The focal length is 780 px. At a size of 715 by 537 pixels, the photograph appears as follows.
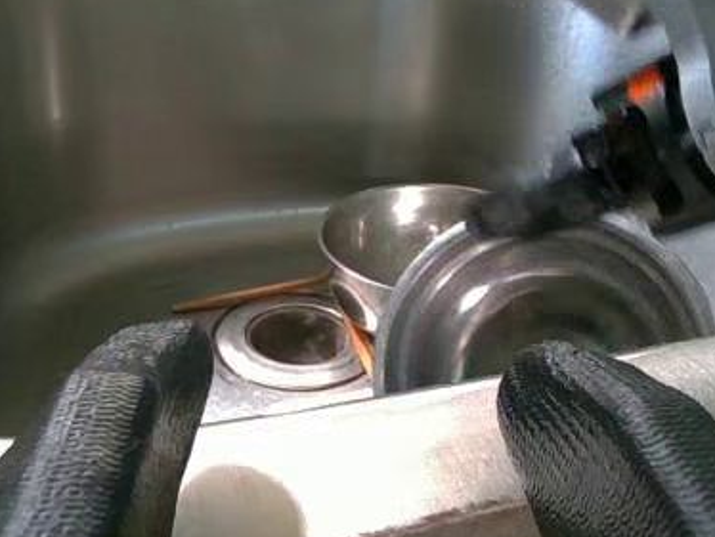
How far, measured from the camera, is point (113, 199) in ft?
1.76

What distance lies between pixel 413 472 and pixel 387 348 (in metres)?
0.22

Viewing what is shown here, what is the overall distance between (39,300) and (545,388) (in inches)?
17.72

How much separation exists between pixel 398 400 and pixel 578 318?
0.704ft

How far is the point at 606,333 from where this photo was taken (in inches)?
12.63

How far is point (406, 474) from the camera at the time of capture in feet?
0.35

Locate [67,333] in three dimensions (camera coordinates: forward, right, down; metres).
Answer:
(0.481, -0.183, 0.041)

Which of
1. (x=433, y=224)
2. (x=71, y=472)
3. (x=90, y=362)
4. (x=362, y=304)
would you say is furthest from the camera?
(x=433, y=224)

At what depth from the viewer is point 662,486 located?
7.0 cm

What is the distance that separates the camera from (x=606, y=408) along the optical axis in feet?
0.27

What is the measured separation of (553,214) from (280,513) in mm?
215

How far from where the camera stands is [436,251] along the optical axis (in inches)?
12.78

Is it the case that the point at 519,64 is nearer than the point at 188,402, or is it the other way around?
the point at 188,402

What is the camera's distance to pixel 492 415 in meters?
0.12

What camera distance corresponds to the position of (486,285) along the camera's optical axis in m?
0.33

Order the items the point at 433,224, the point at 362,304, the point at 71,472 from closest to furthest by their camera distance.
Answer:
the point at 71,472, the point at 362,304, the point at 433,224

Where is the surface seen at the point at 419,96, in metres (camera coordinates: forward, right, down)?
(0.584, 0.046, -0.128)

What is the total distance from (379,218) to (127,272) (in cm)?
17.9

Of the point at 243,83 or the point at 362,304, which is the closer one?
the point at 362,304

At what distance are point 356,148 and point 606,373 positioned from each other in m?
0.53

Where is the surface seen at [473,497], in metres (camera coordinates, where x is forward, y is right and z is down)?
(0.106, 0.016, 0.031)

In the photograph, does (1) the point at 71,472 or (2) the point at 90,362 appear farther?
(2) the point at 90,362

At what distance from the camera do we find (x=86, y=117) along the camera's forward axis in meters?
0.51
